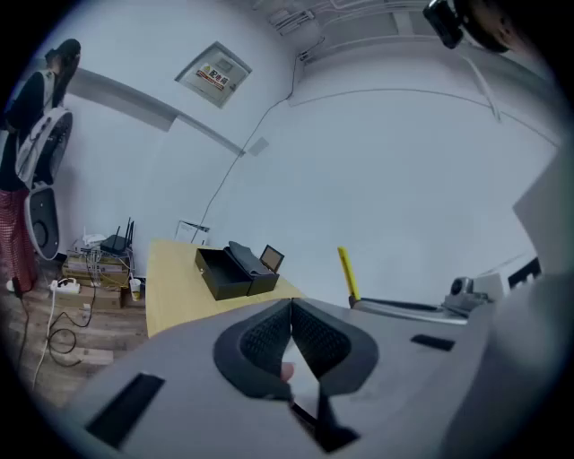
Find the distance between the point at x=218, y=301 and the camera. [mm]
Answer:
Depth: 348 millimetres.
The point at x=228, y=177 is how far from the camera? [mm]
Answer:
Maybe 1154 millimetres.
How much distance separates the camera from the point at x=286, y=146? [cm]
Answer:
About 96.2 centimetres.
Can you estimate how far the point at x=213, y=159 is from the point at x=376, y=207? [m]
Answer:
Somewhere around 1.240 metres.
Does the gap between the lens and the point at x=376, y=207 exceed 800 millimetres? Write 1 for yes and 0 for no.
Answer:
0
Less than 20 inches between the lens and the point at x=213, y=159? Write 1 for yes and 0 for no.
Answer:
0
